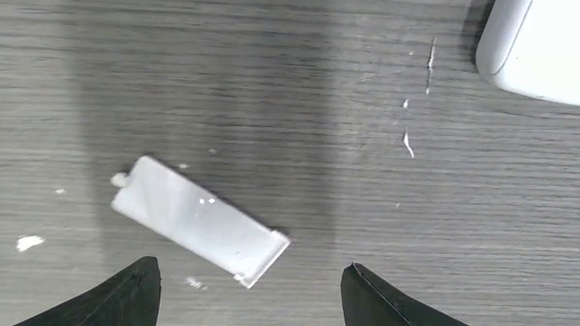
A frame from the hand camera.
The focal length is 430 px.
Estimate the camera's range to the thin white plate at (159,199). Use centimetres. 15.3 cm.
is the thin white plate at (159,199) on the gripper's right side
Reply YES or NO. NO.
